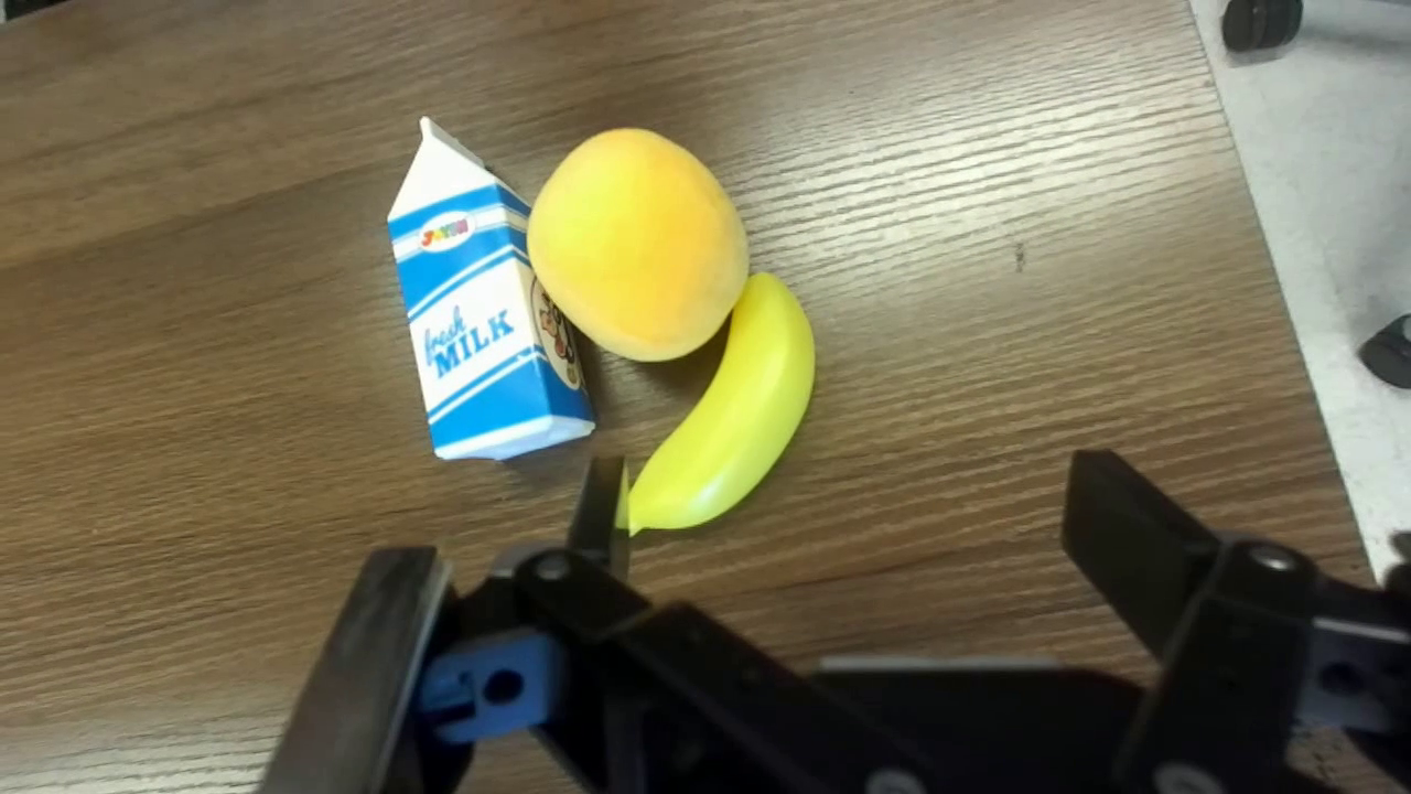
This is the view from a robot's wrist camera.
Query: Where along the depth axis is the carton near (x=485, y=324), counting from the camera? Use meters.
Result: 0.240 m
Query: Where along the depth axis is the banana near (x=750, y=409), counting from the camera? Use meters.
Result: 0.246 m
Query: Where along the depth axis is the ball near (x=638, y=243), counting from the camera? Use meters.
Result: 0.218 m
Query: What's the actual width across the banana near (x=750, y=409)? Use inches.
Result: 1.2 in
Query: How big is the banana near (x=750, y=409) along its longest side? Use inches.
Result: 3.2 in
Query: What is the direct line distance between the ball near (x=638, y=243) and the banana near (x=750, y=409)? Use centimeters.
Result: 6.2 cm
